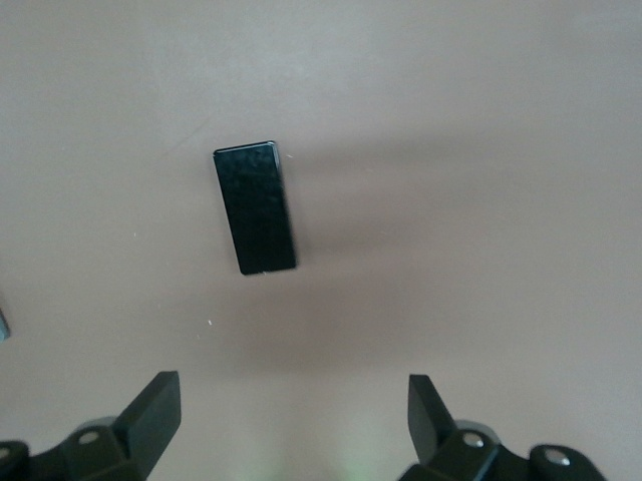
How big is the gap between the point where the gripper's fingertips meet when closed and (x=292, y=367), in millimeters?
397

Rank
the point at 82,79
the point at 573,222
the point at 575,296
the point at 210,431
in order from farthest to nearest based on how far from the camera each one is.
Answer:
the point at 210,431 > the point at 575,296 > the point at 573,222 > the point at 82,79

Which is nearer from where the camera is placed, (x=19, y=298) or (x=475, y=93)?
(x=475, y=93)

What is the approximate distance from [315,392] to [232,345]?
0.456ft

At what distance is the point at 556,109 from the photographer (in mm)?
434

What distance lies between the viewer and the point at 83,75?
1.359ft

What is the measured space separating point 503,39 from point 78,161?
49.1 centimetres

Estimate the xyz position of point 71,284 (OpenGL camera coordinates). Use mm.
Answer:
(-324, -54, -495)

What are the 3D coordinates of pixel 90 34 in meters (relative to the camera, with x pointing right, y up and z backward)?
(-0.243, 0.217, -0.401)

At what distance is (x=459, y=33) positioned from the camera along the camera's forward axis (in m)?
0.407

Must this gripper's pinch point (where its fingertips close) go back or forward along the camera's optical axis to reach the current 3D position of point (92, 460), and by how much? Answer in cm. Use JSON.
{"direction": "back", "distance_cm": 6.6}

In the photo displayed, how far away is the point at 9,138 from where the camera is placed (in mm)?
435

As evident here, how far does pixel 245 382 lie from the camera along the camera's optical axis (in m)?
0.549

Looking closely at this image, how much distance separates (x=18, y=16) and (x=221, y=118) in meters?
0.221

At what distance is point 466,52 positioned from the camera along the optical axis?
1.355 feet

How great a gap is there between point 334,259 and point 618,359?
0.435 m

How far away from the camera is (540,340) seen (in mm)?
535

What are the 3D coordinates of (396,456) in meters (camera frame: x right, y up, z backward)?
(0.114, -0.335, -0.602)

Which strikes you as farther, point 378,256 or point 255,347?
point 255,347

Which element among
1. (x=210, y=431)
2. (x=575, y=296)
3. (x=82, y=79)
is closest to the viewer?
(x=82, y=79)

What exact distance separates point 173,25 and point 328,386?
1.599 feet

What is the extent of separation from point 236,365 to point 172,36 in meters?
0.413

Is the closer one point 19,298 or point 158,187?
point 158,187

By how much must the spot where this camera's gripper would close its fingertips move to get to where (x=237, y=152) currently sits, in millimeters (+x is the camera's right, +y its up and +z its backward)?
(-86, 160, -273)

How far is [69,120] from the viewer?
42.9 cm

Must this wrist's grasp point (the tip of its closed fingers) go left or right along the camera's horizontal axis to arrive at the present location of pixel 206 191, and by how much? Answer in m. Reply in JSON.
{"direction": "left", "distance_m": 0.128}

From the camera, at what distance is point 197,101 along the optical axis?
42.5 cm
